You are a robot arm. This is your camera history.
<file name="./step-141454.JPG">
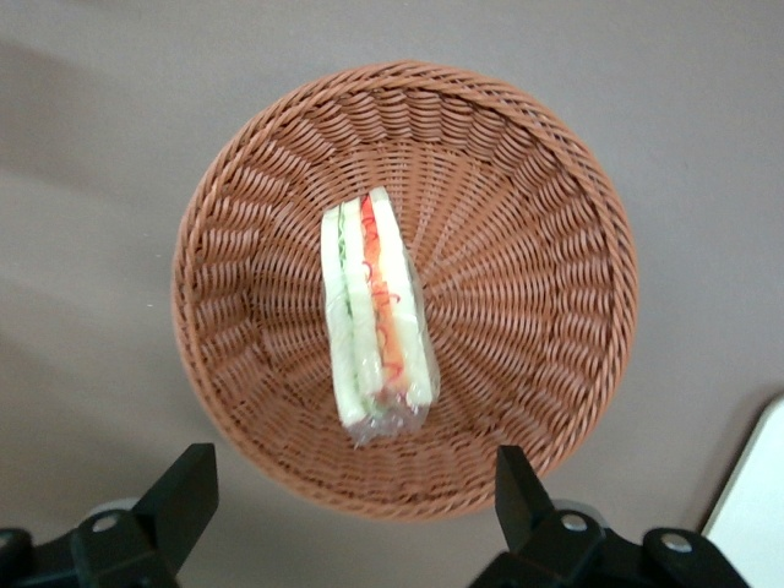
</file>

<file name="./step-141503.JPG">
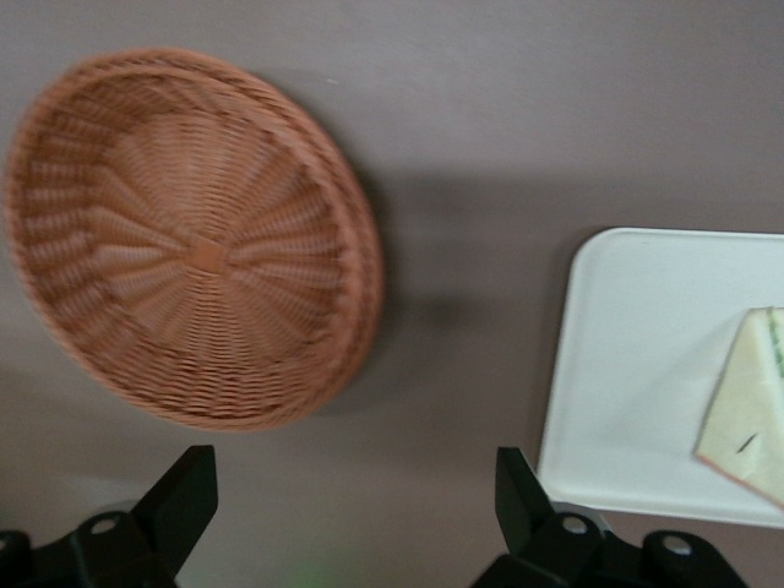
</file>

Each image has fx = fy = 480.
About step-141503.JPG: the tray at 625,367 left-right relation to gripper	right
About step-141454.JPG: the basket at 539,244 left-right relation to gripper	right
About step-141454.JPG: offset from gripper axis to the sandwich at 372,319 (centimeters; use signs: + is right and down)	[0.1, -2.7]
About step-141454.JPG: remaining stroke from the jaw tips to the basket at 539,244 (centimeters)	18.2
